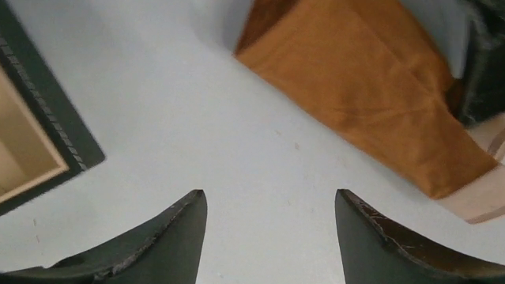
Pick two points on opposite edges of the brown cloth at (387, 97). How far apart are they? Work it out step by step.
Real size: about 9.1 cm
Endpoints: (353, 144), (431, 40)
Size in pixels = sqrt((431 - 353)^2 + (144 - 40)^2) = 130 px
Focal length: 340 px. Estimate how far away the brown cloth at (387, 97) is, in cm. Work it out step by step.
Distance = focal length * real size / size in pixels = 340 * 9.1 / 130 = 23.8 cm
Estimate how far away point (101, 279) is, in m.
0.06
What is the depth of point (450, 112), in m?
0.25
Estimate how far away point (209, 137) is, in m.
0.23
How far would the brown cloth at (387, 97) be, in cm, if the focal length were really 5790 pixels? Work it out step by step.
Distance = focal length * real size / size in pixels = 5790 * 9.1 / 130 = 405.3 cm
